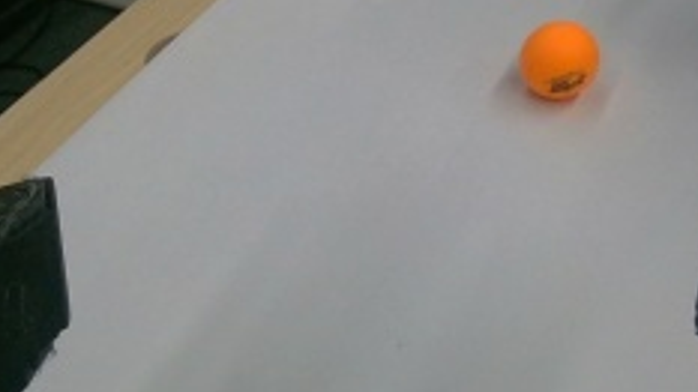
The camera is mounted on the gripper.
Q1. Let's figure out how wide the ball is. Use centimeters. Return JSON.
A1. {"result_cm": 3.9}

